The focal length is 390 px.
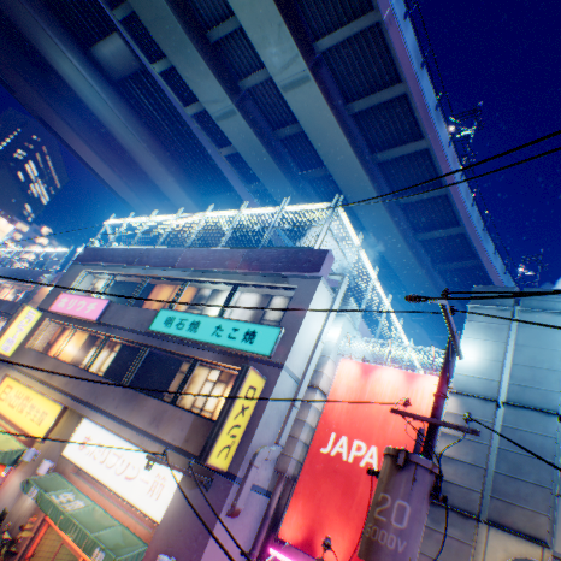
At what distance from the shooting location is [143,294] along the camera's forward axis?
1724cm

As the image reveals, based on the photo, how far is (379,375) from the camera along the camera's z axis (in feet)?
35.0

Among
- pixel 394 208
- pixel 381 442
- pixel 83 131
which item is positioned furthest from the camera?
pixel 83 131

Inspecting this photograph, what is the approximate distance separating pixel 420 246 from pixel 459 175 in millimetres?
5668

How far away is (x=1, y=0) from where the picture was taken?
24.6 m

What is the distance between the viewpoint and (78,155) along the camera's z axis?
40.0 m

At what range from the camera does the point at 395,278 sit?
33.2 metres

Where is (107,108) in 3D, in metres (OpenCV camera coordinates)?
(-12.98, -12.79, 29.17)

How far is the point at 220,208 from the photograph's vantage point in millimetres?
36736

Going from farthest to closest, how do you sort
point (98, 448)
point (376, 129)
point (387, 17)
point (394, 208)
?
point (394, 208) > point (376, 129) > point (387, 17) > point (98, 448)

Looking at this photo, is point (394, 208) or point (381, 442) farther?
point (394, 208)

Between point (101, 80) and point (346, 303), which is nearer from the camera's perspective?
point (346, 303)

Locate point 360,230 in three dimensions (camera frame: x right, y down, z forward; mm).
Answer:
(6119, -3762, 29789)

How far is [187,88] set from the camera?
25162 millimetres

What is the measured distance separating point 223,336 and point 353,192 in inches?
617

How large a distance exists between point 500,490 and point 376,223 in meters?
20.0

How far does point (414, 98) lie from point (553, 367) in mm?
15756

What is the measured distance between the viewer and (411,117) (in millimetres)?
20767

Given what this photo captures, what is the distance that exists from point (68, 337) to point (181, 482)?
10.4 meters

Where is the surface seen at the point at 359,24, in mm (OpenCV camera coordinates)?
(3528, -11449, 17755)

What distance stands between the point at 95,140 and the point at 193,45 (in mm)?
18754

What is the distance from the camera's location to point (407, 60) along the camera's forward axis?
755 inches

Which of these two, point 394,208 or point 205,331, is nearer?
point 205,331
